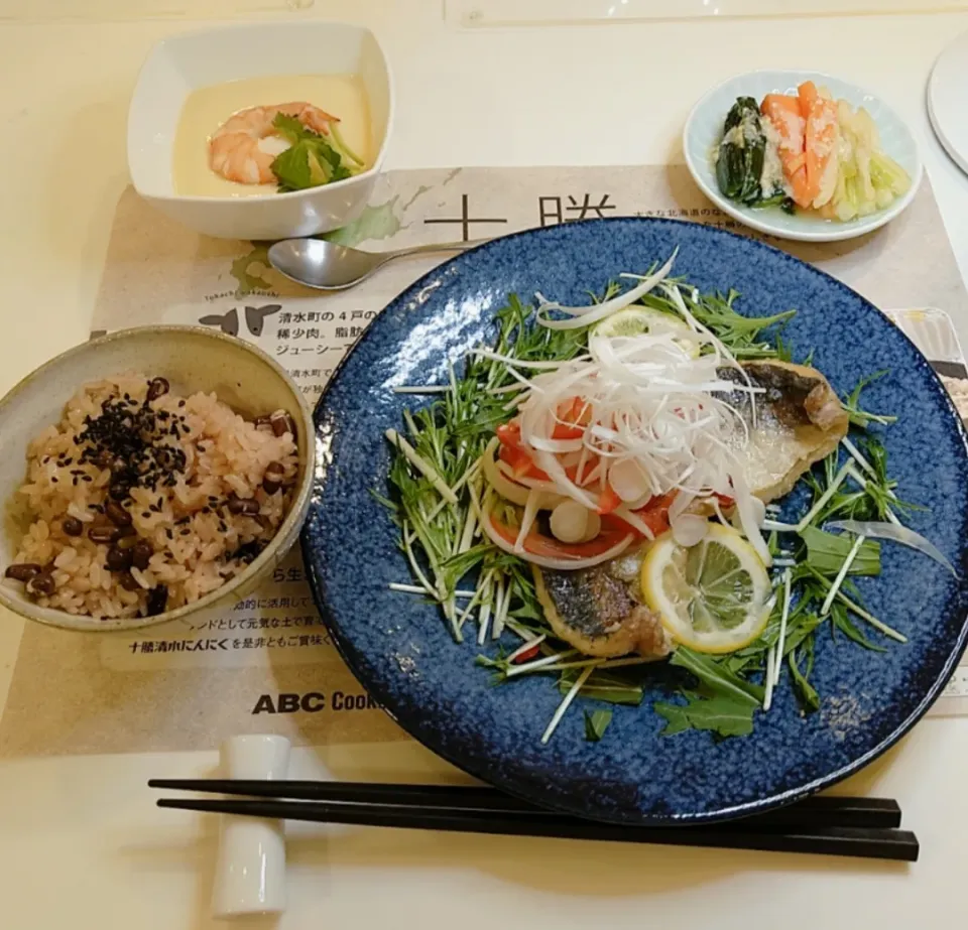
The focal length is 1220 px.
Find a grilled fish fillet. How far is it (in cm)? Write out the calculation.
Position in the image: (770, 476)
Edge pixels: (568, 642), (828, 382)
Span in the image = √((828 - 568)² + (642 - 382)²) = 368 px
True span ≈ 11.4 cm
Distance from the camera = focal length · true span / span in the image = 1220 · 11.4 / 368 = 37.8 cm
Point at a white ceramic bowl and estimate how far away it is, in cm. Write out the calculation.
Position in the image: (239, 63)
Edge pixels: (128, 154), (392, 86)
Span in the image = √((392 - 128)² + (154 - 86)²) = 273 px
True span ≈ 10.2 cm
Distance from the camera = focal length · true span / span in the image = 1220 · 10.2 / 273 = 45.6 cm
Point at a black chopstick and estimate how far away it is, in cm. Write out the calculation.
Position in the image: (535, 821)
Edge pixels: (154, 785), (917, 839)
Span in the image = √((917 - 154)² + (839 - 785)²) = 765 px
True span ≈ 21.2 cm
Distance from the camera = focal length · true span / span in the image = 1220 · 21.2 / 765 = 33.8 cm
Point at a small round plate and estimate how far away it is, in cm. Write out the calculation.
Position in the image: (773, 216)
Edge pixels: (683, 131), (921, 177)
Span in the image = √((921 - 683)² + (177 - 131)²) = 242 px
True span ≈ 9.4 cm
Distance from the camera = focal length · true span / span in the image = 1220 · 9.4 / 242 = 47.4 cm
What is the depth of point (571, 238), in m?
0.425
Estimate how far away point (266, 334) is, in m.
0.440
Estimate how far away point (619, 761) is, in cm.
33.5
